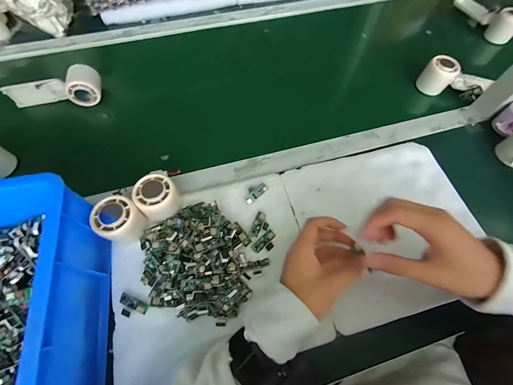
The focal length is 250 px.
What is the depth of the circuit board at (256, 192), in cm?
39.1
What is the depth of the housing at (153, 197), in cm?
35.5
